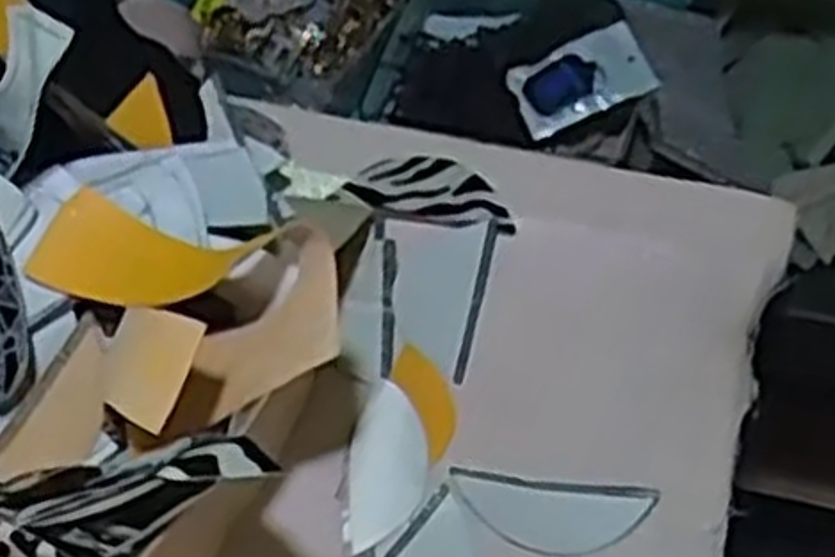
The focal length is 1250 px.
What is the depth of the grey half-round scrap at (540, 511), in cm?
66.7
